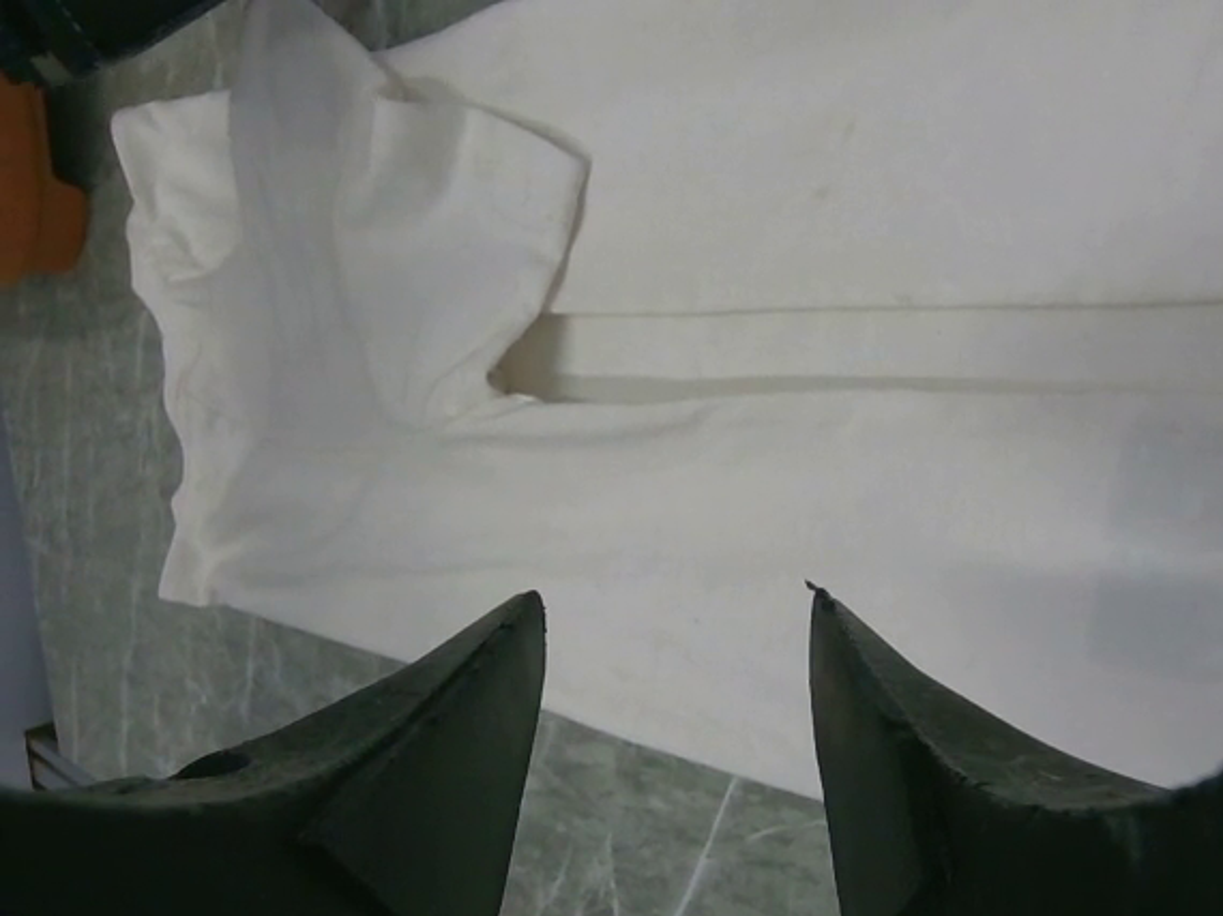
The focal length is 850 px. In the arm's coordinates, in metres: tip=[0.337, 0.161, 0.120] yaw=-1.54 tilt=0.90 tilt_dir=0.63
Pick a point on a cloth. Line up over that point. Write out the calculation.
Cloth: pixel (897, 355)
Going straight down, the gripper lands at: (909, 522)
Error right in the image ≈ -0.006 m
Error up in the image ≈ 0.046 m
Image right, in the arm's axes = (cos(yaw), sin(yaw)) = (cos(-1.54), sin(-1.54)) = (0.031, -1.000)
Image up, in the arm's axes = (-sin(yaw), cos(yaw)) = (1.000, 0.031)
Move = error right × image right + error up × image up = -0.006 × (0.031, -1.000) + 0.046 × (1.000, 0.031) = (0.046, 0.007) m
Goal = tip + move = (0.337, 0.161) + (0.046, 0.007) = (0.383, 0.168) m
Distance to move = √(0.046² + 0.007²) = 0.047 m
Lined up already (within 0.02 m)? 0.047 ≥ 0.02, so no
